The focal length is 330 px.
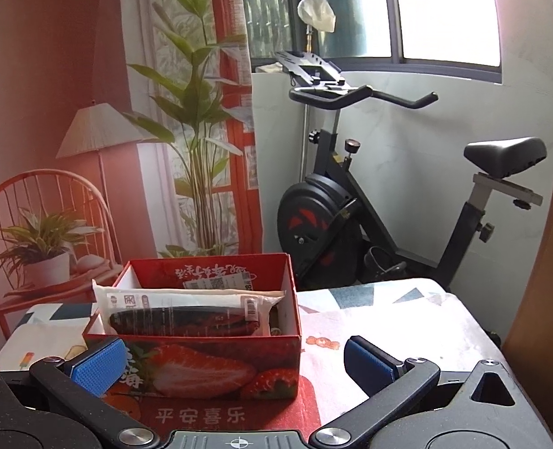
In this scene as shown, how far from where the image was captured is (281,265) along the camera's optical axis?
0.615m

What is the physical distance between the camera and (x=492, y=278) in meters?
1.007

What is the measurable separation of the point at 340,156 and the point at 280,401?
95.2cm

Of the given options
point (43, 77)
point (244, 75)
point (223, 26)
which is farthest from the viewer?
point (244, 75)

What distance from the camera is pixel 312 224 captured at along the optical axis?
52.84 inches

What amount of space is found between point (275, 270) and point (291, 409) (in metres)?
0.260

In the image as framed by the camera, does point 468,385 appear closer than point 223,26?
Yes

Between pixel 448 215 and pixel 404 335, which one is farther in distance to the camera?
pixel 448 215

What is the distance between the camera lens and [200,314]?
43.3cm

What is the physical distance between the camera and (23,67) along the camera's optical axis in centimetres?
59.0

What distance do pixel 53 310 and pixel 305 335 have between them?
590 mm

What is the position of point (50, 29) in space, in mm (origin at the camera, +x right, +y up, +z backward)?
(-544, 523, -600)

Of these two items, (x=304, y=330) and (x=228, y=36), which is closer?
(x=304, y=330)

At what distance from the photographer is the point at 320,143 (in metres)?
1.208

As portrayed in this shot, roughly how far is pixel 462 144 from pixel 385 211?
1.598 feet

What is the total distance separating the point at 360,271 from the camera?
125.5 cm

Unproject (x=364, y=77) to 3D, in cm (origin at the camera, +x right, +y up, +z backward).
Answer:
(37.6, 61.7, -127.2)

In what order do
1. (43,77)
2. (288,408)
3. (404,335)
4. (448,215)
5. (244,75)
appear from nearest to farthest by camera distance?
1. (288,408)
2. (404,335)
3. (43,77)
4. (244,75)
5. (448,215)

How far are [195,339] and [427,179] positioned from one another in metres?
1.077

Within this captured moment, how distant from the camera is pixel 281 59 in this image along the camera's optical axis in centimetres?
110.1

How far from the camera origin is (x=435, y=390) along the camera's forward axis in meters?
0.079

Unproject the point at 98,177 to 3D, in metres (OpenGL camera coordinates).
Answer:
(-0.475, 0.138, -0.810)

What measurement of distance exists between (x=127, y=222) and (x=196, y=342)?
0.621 m
